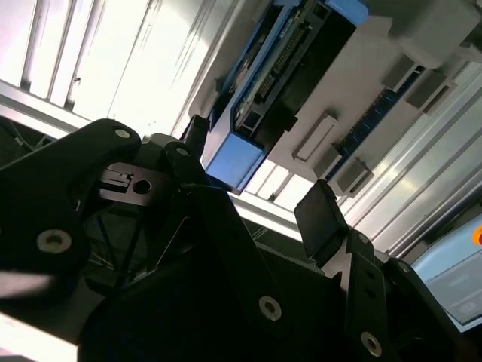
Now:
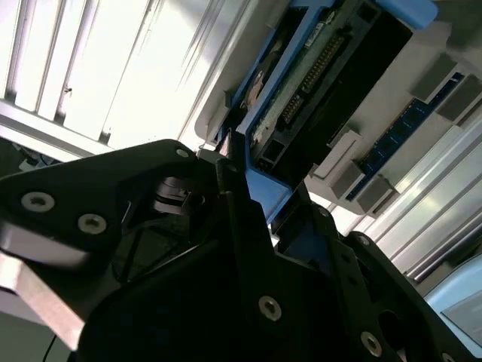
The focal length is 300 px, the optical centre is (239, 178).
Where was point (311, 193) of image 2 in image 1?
[294, 173]
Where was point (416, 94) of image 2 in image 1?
[387, 84]
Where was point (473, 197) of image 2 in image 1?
[445, 180]
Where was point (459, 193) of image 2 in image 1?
[432, 176]
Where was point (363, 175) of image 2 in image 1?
[340, 157]
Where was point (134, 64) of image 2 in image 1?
[135, 56]
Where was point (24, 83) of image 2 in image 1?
[37, 72]
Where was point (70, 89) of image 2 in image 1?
[79, 78]
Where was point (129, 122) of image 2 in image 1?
[131, 109]
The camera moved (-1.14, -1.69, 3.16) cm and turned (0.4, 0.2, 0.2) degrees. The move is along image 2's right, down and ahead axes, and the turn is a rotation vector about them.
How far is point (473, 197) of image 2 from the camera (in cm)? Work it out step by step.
Match in image 1: (445, 180)
Lens distortion: small
With the camera's turn undone = (445, 180) rotated by (-0.4, -0.2, -0.2) degrees = (443, 181)
Parallax in x = 443 − 473 = -30 px
Pixels from centre = 443 − 239 = 204 px
Depth = (focal length × move right − pixels from centre × move ahead) ÷ parallax = (300 × (-1.14) − 204 × 3.16) ÷ (-30) = (-342 − 644.64) ÷ (-30) = -986.64 ÷ (-30) = 32.9 cm
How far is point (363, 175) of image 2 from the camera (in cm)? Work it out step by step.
Match in image 1: (340, 157)
Lens distortion: small
With the camera's turn undone = (340, 157) rotated by (-0.4, -0.2, -0.2) degrees = (339, 159)
Parallax in x = 339 − 363 = -24 px
Pixels from centre = 339 − 239 = 100 px
Depth = (focal length × move right − pixels from centre × move ahead) ÷ parallax = (300 × (-1.14) − 100 × 3.16) ÷ (-24) = (-342 − 316) ÷ (-24) = -658 ÷ (-24) = 27.4 cm
